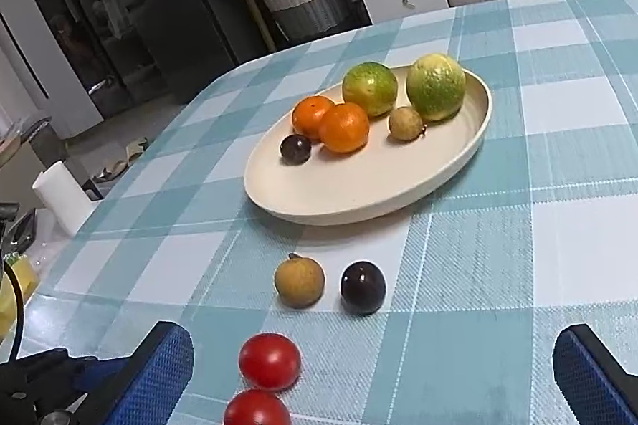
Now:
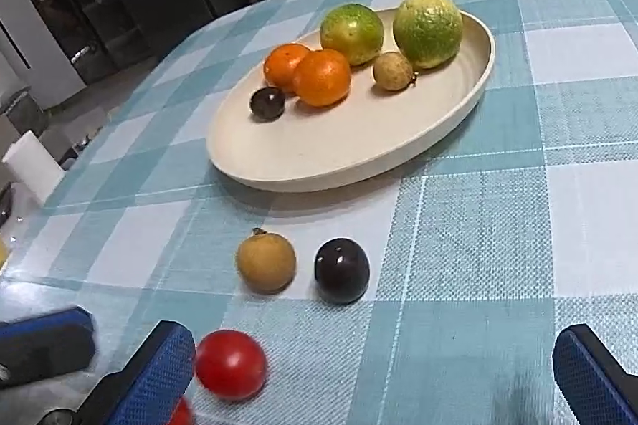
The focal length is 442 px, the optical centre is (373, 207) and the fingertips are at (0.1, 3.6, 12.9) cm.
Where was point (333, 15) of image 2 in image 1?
[353, 72]
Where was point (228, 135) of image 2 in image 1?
[261, 176]
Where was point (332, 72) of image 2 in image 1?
[354, 123]
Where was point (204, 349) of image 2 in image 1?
[247, 349]
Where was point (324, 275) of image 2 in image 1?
[348, 291]
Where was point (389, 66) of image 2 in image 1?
[402, 119]
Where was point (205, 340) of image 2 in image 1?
[248, 342]
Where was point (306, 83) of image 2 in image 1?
[330, 132]
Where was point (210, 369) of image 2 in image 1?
[252, 365]
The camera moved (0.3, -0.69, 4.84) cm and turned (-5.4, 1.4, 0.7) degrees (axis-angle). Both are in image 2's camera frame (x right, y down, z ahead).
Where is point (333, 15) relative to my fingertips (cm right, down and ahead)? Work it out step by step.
Match in image 1: (353, 72)
Lens distortion: too large to triangulate
Estimated depth ~ 31.1 cm
Right of the camera ~ -3.0 cm
Down from the camera ~ -14.6 cm
From the fingertips = (right, down, depth) - fingertips = (-3.0, -14.6, 31.1) - (0.1, 3.6, 12.9) = (-3.1, -18.2, 18.2) cm
Between the fingers? no
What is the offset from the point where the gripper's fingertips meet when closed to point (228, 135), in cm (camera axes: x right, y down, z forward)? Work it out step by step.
Match in image 1: (261, 176)
Lens distortion: too large to triangulate
Estimated depth ~ 30.4 cm
Right of the camera ~ -10.5 cm
Down from the camera ~ -5.2 cm
From the fingertips = (right, down, depth) - fingertips = (-10.5, -5.2, 30.4) - (0.1, 3.6, 12.9) = (-10.6, -8.8, 17.5) cm
Between the fingers? no
